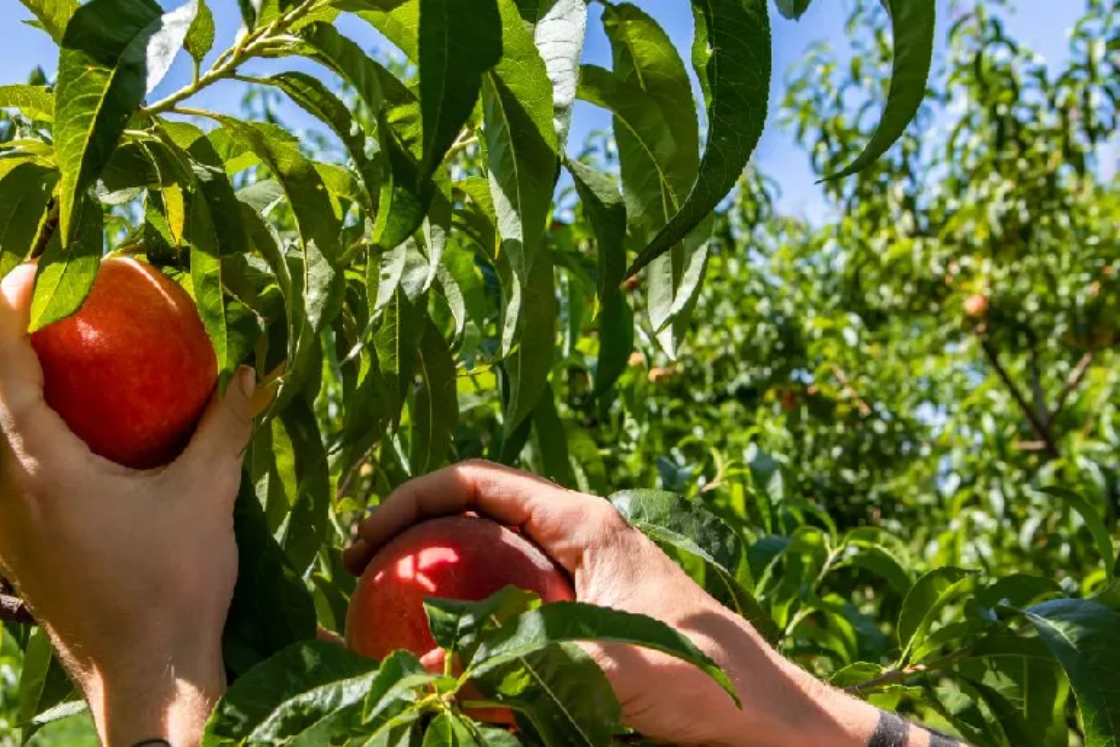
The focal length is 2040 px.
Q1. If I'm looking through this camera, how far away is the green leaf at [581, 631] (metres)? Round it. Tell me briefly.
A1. The depth is 0.74 metres.

